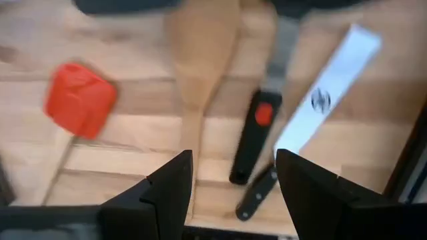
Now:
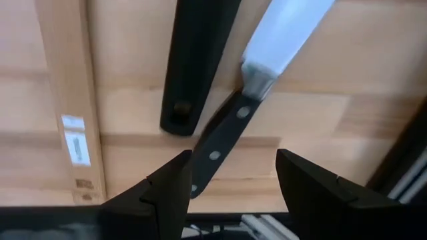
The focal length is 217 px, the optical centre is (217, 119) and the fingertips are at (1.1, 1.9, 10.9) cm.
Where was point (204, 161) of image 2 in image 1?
[253, 200]
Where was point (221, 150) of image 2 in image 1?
[262, 193]
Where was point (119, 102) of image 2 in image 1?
[208, 164]
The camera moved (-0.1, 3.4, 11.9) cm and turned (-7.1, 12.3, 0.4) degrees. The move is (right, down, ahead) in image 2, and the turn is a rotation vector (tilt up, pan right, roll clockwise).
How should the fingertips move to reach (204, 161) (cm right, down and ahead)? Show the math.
Match in image 1: (253, 200)
Lens distortion: small
Without the rotation = (253, 200) rotated by (7.1, -12.3, -0.4) degrees = (206, 170)
Shift in y = 170 − 161 = 9 px, too small to triangulate
Depth by eye ≈ 16.3 cm
Right of the camera = (x − centre x) × depth / focal length = (204 − 217) × 16.3 / 217 = -1.0 cm
Down from the camera = (y − centre y) × depth / focal length = (161 − 119) × 16.3 / 217 = 3.2 cm
From the fingertips = (right, down, depth) − fingertips = (-1.0, 3.2, 16.3) − (1.1, 1.9, 10.9) = (-2.1, 1.3, 5.4) cm
Between the fingers? no
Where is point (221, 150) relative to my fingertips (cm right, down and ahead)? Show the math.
Match in image 1: (262, 193)
Lens distortion: small
Without the rotation = (262, 193) rotated by (7.1, -12.3, -0.4) degrees = (214, 163)
Shift in y = 163 − 150 = 13 px
Pixels from centre = 163 − 119 = 44 px
Depth = (focal length × move down − pixels from centre × move ahead) / shift = (217 × 3.4 − 44 × 11.9) / 13 = (737.8 − 523.6) / 13 = 214.2 / 13 = 16.5 cm
Right of the camera = (x − centre x) × depth / focal length = (221 − 217) × 16.5 / 217 = 0.3 cm
Down from the camera = (y − centre y) × depth / focal length = (150 − 119) × 16.5 / 217 = 2.4 cm
From the fingertips = (right, down, depth) − fingertips = (0.3, 2.4, 16.5) − (1.1, 1.9, 10.9) = (-0.8, 0.5, 5.6) cm
Between the fingers? no
